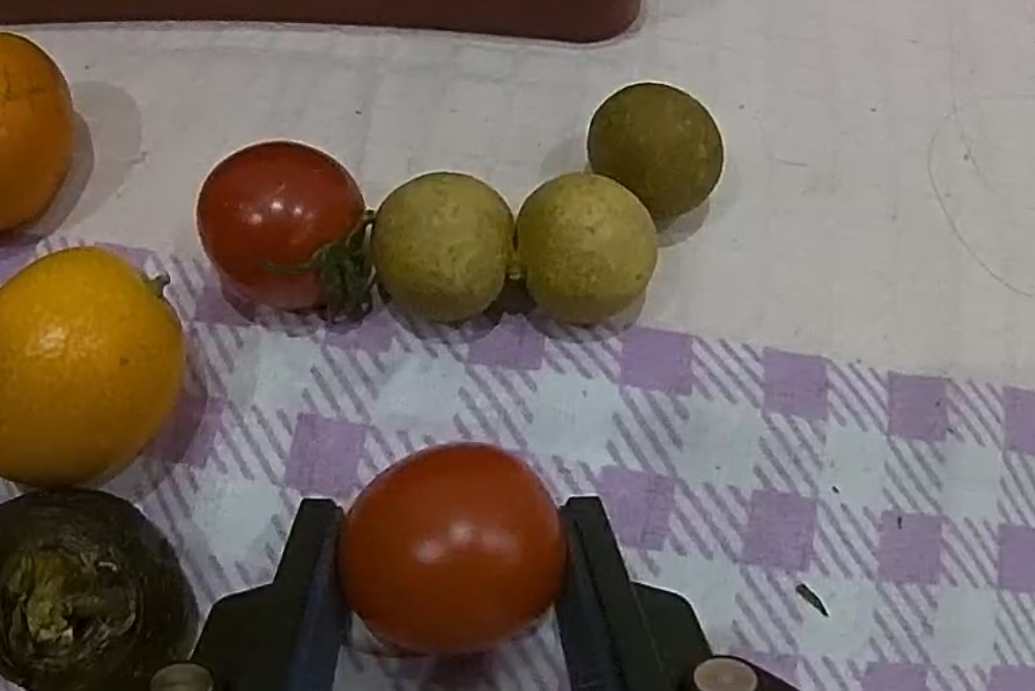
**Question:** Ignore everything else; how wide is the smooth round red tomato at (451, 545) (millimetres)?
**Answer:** My estimate is 29 mm.

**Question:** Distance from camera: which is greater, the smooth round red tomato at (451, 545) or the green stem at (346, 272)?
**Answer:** The green stem is the farther one.

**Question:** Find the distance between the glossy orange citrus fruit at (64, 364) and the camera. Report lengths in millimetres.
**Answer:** Its depth is about 110 mm.

